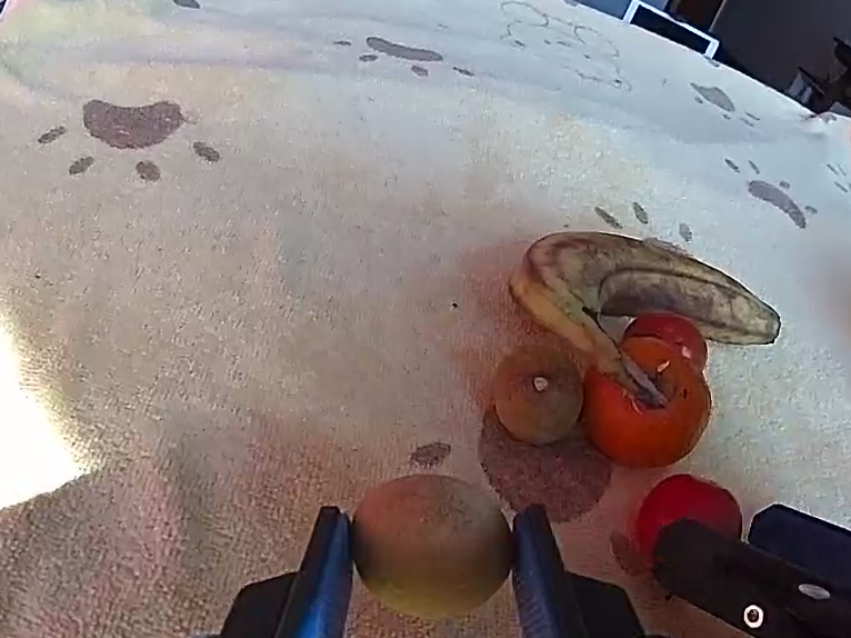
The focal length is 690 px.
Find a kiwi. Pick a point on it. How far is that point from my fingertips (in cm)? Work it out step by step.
Where the fingertips would meet: at (430, 530), depth ~ 13.1 cm
Kiwi: at (428, 538), depth ~ 11.2 cm
Ahead = object depth - fingertip depth = 11.2 - 13.1 = -1.9 cm
Right of the fingertips ~ 0.0 cm
Down from the fingertips ~ -0.4 cm
Distance = sqrt(ahead**2 + right**2 + down**2) = sqrt((-1.9)**2 + 0.0**2 + (-0.4)**2) = 1.9 cm
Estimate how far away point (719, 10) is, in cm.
480.8
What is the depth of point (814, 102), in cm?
293.0
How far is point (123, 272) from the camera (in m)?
0.19
